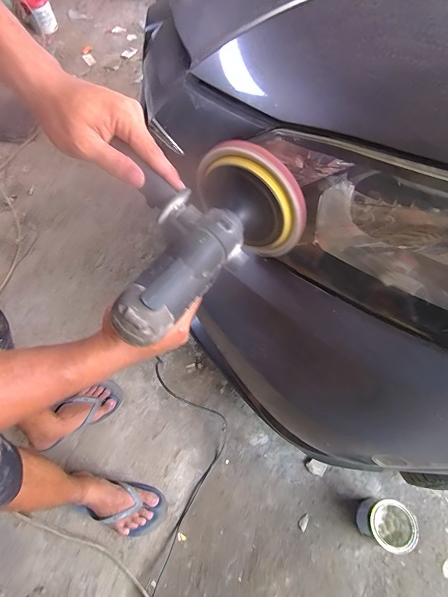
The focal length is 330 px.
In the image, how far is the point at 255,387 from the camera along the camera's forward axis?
602 mm

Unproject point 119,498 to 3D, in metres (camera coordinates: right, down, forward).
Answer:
(-0.276, 0.527, 0.876)

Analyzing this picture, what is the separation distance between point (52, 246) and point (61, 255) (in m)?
0.073

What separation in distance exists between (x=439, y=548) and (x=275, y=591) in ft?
1.436

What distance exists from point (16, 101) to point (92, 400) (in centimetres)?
179.9

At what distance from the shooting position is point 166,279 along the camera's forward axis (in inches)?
12.51

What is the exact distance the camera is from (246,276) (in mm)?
476

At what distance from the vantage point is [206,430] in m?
1.029

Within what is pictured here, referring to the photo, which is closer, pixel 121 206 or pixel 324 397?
pixel 324 397

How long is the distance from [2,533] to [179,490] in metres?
0.485

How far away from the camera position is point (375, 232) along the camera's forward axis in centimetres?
42.8

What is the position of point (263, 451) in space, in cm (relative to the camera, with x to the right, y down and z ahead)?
(11.6, 45.4, 98.6)

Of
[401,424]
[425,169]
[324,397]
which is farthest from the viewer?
[324,397]

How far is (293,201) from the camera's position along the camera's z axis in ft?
1.152

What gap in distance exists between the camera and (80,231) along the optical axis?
4.709 feet

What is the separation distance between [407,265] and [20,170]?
1.762 m

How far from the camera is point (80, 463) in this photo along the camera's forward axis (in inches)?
37.95

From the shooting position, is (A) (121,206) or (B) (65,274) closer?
(B) (65,274)

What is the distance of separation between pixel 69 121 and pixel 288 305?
1.040 feet

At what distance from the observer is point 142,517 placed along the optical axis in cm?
90.4

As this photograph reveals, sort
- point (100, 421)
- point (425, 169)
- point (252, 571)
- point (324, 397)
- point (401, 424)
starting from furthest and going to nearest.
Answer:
1. point (100, 421)
2. point (252, 571)
3. point (324, 397)
4. point (401, 424)
5. point (425, 169)

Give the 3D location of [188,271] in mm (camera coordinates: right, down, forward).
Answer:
(-35, -27, 328)

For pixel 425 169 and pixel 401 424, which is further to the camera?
pixel 401 424
